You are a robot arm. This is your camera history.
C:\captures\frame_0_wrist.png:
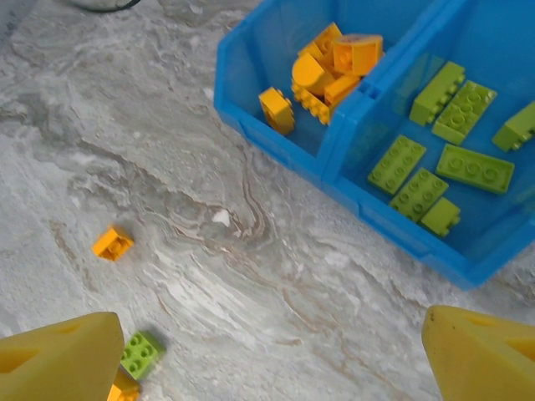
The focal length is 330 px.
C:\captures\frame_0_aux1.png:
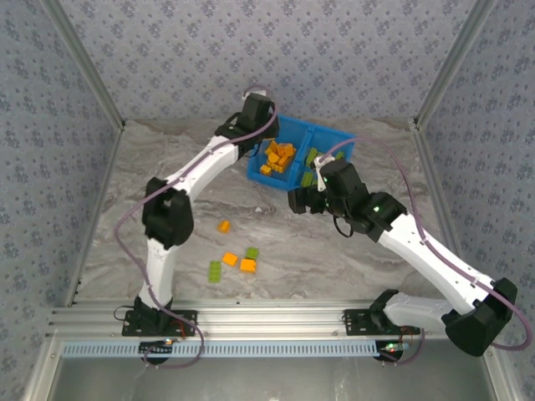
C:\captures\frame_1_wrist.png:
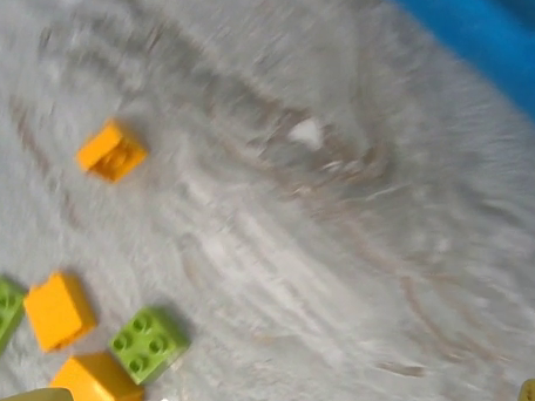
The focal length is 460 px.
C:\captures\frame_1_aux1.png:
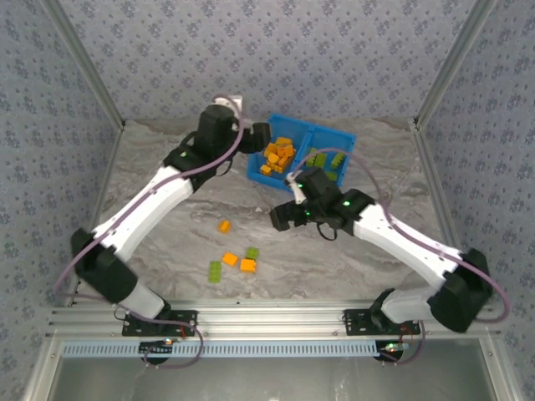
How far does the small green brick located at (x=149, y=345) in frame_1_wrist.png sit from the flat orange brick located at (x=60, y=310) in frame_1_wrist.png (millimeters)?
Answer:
Roughly 69 millimetres.
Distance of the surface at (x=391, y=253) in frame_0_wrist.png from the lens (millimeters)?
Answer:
Close to 321 millimetres.
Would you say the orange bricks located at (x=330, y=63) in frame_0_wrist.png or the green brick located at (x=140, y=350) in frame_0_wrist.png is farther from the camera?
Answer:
The orange bricks is the farther one.
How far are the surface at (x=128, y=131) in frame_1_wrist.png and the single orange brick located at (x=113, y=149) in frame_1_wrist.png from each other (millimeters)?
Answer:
Best guess: 32 millimetres.
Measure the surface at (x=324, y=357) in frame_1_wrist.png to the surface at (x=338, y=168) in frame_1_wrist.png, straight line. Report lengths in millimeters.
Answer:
Just about 110 millimetres.
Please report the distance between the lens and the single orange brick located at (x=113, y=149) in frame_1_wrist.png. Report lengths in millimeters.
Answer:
Around 292 millimetres.
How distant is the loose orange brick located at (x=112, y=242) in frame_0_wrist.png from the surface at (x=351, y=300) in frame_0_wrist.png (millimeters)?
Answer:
That's roughly 259 millimetres.
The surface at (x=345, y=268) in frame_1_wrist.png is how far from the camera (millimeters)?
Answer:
260 millimetres from the camera.
